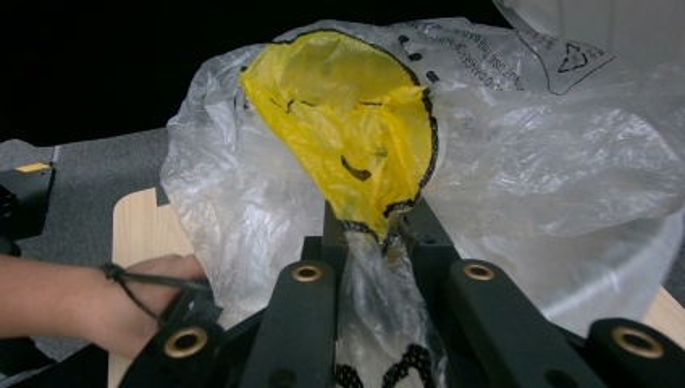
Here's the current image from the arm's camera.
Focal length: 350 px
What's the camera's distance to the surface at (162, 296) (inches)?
10.4in from the camera.
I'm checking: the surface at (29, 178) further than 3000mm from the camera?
Nope.
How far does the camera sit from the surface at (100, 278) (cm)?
Depth: 29.3cm.
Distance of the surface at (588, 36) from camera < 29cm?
Yep.
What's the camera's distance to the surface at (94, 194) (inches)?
Somewhere near 49.7in.
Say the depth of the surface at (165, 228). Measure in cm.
The surface at (165, 228) sits about 44.6cm away.
